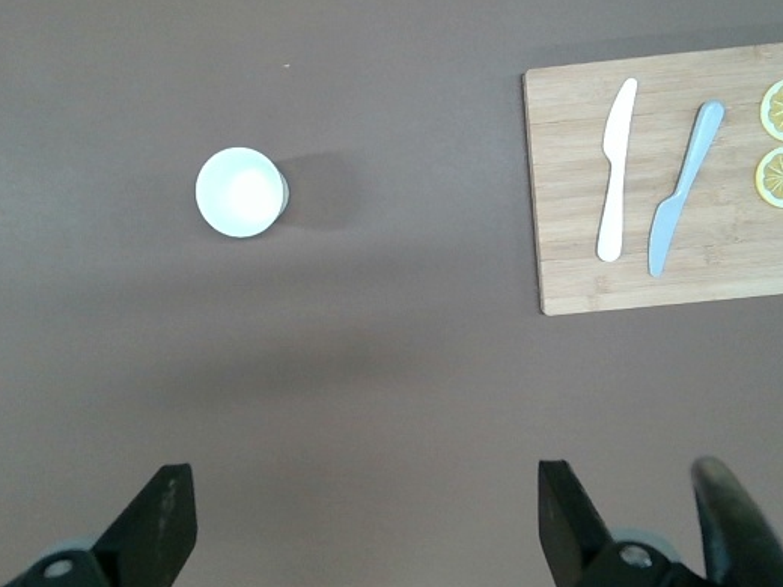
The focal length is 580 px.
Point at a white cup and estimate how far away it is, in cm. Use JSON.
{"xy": [241, 188], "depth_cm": 51.6}
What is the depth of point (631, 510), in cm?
59.8
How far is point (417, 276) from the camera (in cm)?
58.1
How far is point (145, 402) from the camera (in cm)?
60.4
